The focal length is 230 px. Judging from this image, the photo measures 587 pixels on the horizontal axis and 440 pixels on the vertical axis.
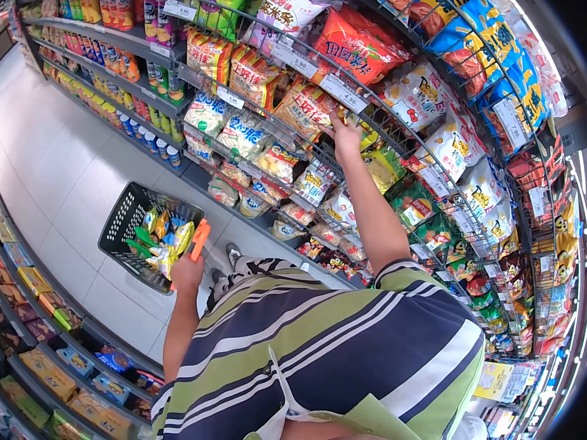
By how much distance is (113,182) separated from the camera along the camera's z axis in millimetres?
1218

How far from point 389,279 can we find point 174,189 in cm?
150.1

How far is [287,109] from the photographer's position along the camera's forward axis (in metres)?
0.543

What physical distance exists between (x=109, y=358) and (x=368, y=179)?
4.931 feet

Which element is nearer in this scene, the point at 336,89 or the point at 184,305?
the point at 336,89

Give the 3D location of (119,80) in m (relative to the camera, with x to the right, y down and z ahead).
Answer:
(-0.862, -0.726, 0.720)

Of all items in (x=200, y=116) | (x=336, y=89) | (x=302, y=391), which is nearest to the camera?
(x=302, y=391)

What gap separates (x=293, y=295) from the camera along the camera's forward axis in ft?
1.287

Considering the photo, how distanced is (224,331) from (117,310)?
1.341m

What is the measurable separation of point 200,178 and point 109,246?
2.229 feet

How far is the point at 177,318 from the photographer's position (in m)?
0.423

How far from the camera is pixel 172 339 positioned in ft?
1.173

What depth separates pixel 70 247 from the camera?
1.056 m

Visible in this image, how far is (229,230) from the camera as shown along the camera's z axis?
155.2cm

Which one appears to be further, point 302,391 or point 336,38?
point 336,38

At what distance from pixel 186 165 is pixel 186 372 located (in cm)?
127.4

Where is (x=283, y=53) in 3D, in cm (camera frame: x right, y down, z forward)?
(-1.0, -33.3, 36.1)

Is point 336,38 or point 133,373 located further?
point 133,373

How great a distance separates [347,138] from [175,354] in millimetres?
575

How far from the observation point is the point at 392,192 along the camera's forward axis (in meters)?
0.794

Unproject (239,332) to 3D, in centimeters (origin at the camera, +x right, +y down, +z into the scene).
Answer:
(-8.3, 18.0, 32.2)

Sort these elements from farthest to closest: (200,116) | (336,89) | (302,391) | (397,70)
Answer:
1. (200,116)
2. (397,70)
3. (336,89)
4. (302,391)

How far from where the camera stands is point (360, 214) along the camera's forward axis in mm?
477
